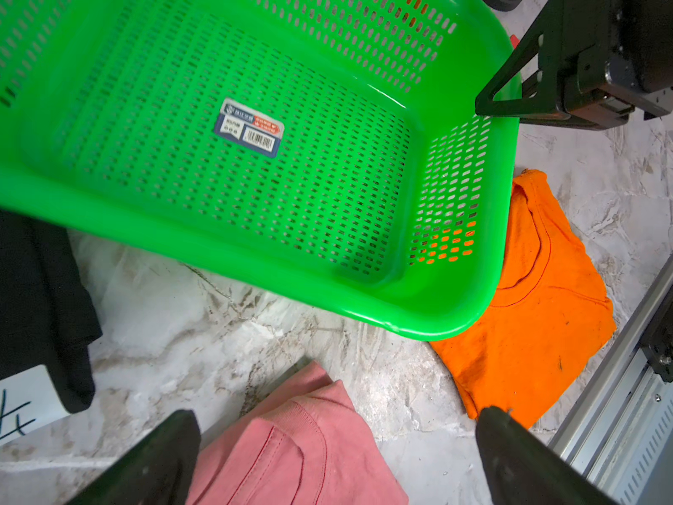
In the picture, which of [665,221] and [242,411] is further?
[665,221]

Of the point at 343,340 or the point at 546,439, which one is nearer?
the point at 343,340

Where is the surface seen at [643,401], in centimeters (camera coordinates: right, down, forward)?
(41.6, 18.9, 36.9)

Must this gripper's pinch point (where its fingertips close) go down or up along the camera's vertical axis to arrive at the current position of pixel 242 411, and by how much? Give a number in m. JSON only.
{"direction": "down", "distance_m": 0.065}

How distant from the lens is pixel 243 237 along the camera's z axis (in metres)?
0.23

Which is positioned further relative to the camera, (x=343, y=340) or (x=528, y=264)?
(x=528, y=264)

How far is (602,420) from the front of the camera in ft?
1.12

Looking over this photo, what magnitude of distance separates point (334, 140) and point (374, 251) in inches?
4.26

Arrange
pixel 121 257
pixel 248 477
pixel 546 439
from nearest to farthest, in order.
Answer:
pixel 248 477
pixel 121 257
pixel 546 439

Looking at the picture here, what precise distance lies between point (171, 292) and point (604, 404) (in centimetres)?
50.7

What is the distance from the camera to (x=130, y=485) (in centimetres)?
6.2

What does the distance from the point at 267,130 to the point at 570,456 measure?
470 mm

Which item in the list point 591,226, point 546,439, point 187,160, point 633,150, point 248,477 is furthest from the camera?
point 633,150

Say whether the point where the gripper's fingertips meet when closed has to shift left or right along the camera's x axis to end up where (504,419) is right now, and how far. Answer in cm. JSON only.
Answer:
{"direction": "right", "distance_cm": 4.9}

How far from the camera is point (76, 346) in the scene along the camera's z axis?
187mm

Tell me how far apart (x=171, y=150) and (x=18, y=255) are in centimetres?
11.5

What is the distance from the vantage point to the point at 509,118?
0.22 meters

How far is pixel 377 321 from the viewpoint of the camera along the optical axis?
15.5cm

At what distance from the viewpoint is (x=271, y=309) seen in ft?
0.79

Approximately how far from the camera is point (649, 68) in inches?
5.83

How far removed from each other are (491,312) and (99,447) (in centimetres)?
34.7

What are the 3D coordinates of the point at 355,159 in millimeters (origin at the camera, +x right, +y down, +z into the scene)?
(19, -85, 281)

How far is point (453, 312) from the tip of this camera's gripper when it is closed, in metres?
0.11

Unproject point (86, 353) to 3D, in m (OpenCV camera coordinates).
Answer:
(-0.170, 0.064, 0.193)

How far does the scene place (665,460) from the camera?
0.36m

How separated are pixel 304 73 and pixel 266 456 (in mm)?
310

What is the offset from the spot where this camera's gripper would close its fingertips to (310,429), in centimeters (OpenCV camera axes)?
(-2.0, 6.7, 10.7)
